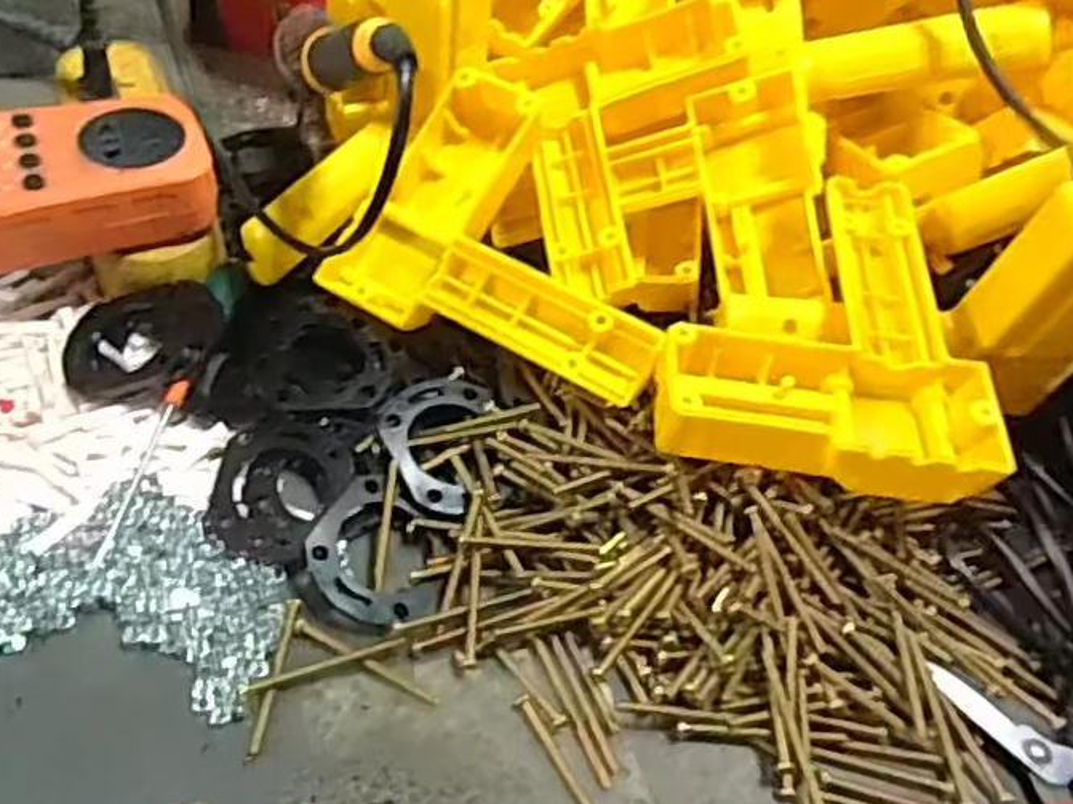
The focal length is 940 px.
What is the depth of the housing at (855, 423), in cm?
33.9
